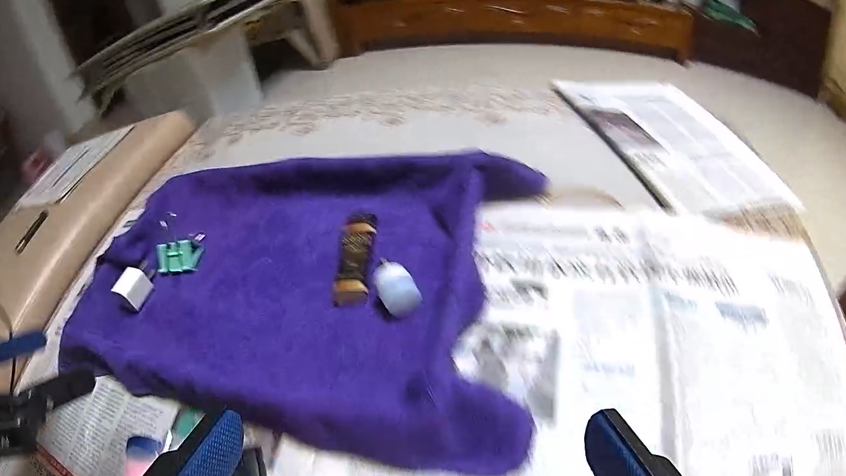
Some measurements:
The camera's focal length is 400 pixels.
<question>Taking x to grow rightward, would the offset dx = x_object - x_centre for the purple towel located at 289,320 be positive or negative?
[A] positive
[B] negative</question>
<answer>[B]</answer>
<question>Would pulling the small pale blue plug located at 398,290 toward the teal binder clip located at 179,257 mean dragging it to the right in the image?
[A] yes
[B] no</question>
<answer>[B]</answer>
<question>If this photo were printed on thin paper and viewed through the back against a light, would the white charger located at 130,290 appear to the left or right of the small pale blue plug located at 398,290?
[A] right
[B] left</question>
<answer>[A]</answer>
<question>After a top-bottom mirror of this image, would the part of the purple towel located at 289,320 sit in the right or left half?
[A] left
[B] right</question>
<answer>[A]</answer>
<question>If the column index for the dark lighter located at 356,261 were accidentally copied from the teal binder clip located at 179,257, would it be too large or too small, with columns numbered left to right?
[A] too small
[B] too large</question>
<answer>[A]</answer>
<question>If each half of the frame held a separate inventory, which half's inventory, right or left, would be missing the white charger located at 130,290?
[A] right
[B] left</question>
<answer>[A]</answer>
